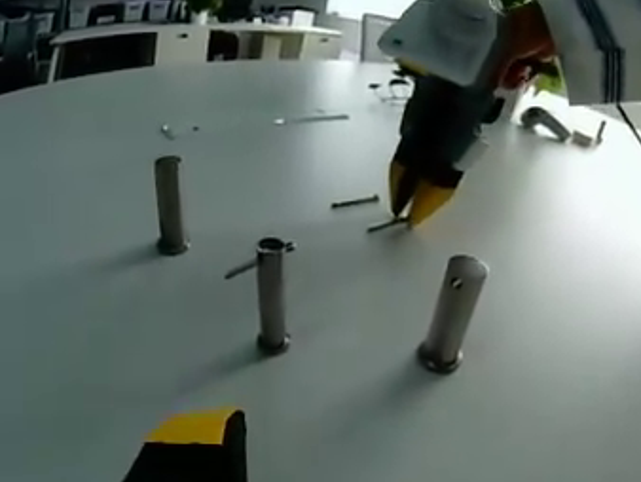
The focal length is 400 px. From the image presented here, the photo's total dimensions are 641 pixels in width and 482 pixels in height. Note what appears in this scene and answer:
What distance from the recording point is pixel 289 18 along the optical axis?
3.369m

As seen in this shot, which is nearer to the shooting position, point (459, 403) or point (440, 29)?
point (459, 403)

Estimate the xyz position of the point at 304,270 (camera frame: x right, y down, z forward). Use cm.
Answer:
(-1.1, 2.0, 27.6)

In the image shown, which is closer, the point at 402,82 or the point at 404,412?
the point at 404,412

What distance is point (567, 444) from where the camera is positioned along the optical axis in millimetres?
157

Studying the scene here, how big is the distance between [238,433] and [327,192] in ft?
0.971

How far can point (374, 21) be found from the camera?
5.075 ft

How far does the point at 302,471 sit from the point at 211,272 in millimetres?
149

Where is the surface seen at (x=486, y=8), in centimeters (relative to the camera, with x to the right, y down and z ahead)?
(9.2, -14.5, 20.1)

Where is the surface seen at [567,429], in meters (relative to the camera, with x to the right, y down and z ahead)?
(0.123, 0.103, 0.165)

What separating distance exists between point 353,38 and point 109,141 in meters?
3.684

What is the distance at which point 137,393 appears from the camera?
178mm

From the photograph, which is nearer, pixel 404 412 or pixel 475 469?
pixel 475 469

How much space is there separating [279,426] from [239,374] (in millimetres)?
36

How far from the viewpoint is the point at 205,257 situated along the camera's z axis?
27.8 centimetres

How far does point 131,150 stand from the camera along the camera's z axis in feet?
1.416

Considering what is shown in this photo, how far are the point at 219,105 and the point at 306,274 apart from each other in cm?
45.1

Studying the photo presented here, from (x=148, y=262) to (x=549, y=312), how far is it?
0.288 metres

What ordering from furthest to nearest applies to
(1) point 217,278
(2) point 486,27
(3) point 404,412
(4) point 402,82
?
(4) point 402,82, (1) point 217,278, (2) point 486,27, (3) point 404,412

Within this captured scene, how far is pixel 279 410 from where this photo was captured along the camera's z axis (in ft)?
0.589

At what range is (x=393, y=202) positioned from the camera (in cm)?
34.1

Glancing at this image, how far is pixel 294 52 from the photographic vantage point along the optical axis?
3.056 metres

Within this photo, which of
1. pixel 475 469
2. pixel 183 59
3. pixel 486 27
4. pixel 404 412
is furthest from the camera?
pixel 183 59
